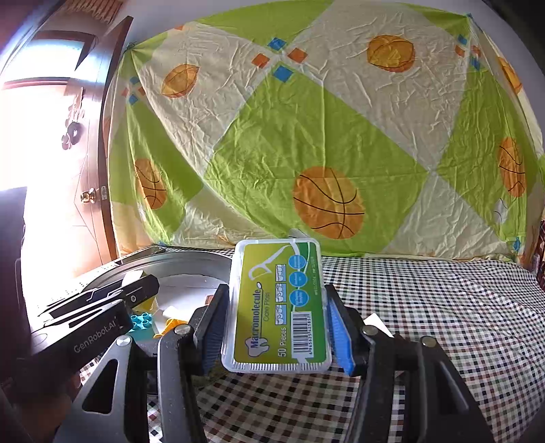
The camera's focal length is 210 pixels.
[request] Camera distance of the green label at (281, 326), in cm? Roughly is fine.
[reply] Looks like 9 cm.
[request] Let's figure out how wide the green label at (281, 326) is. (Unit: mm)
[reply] Looks like 41 mm.
